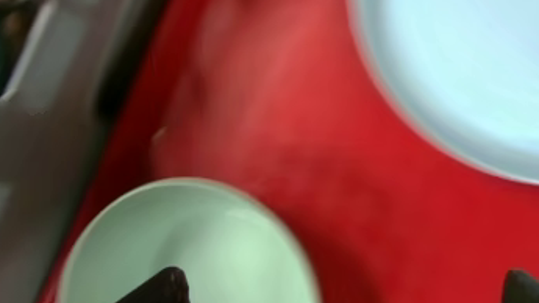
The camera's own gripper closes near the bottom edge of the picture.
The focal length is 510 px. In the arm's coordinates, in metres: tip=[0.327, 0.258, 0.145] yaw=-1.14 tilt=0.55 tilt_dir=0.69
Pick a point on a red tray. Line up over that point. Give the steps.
Red tray: pixel (260, 114)
Spot straight below the gripper: (394, 210)
Error right in the image ~ -0.069 m
Error up in the image ~ 0.047 m
Image right, in the arm's axes = (cos(yaw), sin(yaw)) = (cos(-1.14), sin(-1.14)) = (0.418, -0.909)
Image up, in the arm's axes = (-sin(yaw), cos(yaw)) = (0.909, 0.418)
Move = error right * image right + error up * image up = -0.069 * (0.418, -0.909) + 0.047 * (0.909, 0.418) = (0.014, 0.082) m
Goal = tip + move = (0.327, 0.258) + (0.014, 0.082) = (0.341, 0.340) m
Length of the move = sqrt(0.014**2 + 0.082**2) = 0.083 m
Lined up before moving (within 0.02 m)? 0.083 >= 0.02, so no
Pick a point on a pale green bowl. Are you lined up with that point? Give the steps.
Pale green bowl: pixel (186, 224)
Spot straight below the gripper: (394, 210)
Error right in the image ~ -0.102 m
Error up in the image ~ -0.008 m
Image right, in the arm's axes = (cos(yaw), sin(yaw)) = (cos(-1.14), sin(-1.14)) = (0.418, -0.909)
Image up, in the arm's axes = (-sin(yaw), cos(yaw)) = (0.909, 0.418)
Move = error right * image right + error up * image up = -0.102 * (0.418, -0.909) + (-0.008) * (0.909, 0.418) = (-0.050, 0.089) m
Goal = tip + move = (0.327, 0.258) + (-0.050, 0.089) = (0.277, 0.347) m
Length of the move = sqrt((-0.050)**2 + 0.089**2) = 0.102 m
Lined up (within 0.02 m)? 0.102 >= 0.02, so no
